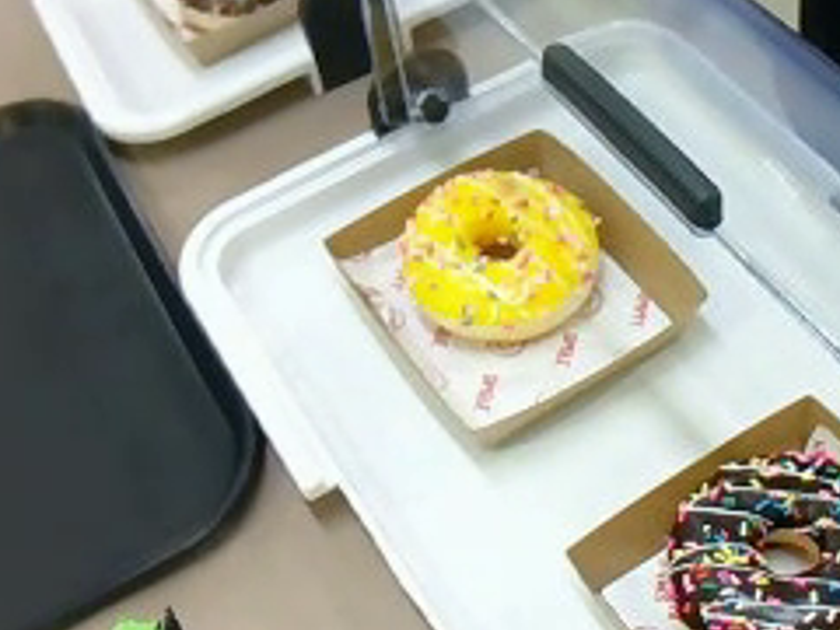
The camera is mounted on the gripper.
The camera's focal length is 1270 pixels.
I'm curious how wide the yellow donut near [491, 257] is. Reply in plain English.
It's about 4 in across.

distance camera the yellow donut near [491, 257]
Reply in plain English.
24 in or so.

